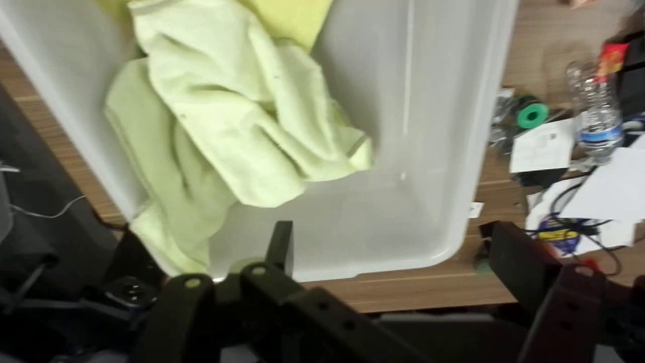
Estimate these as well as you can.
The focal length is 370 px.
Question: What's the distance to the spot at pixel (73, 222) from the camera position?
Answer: 186.3 centimetres.

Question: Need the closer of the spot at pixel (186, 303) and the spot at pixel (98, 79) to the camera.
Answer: The spot at pixel (186, 303).

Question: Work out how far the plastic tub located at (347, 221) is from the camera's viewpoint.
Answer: 36.8 centimetres.

